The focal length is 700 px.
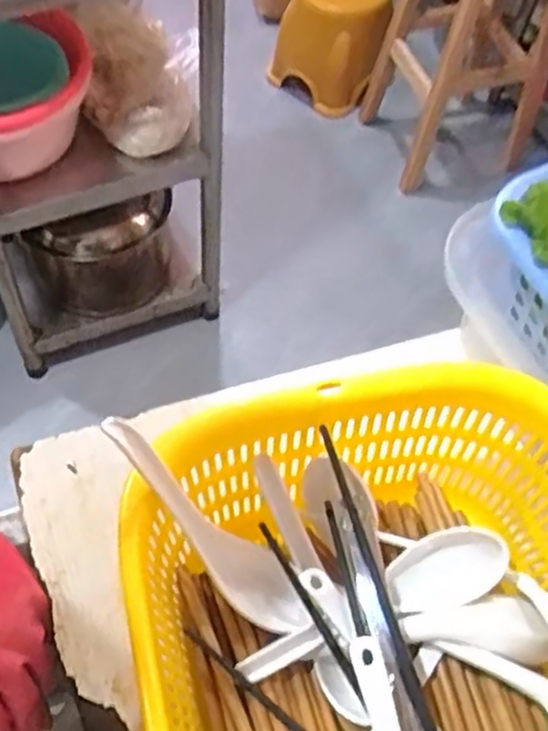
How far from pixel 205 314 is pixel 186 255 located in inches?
5.30

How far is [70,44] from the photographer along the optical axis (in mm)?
1226

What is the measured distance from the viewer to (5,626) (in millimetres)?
375

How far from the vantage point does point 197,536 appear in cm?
36.4

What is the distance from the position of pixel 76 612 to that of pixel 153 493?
119 mm

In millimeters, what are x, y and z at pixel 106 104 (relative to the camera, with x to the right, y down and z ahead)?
(-276, -395, 1229)

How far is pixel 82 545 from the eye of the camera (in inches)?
16.79

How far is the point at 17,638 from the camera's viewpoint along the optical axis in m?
0.379

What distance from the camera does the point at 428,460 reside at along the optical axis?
1.464ft

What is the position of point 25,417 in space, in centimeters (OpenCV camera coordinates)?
(-51.6, 11.6, 141.5)

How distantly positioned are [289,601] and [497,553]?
4.58 inches

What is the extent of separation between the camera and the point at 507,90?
1.855 m

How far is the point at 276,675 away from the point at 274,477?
0.366ft

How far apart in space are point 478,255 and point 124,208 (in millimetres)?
897

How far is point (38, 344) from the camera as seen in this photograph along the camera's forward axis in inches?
55.22

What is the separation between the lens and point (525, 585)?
0.383m

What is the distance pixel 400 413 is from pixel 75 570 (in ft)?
0.724

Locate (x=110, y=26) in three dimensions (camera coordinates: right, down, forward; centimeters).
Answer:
(-26.4, -50.2, 122.5)
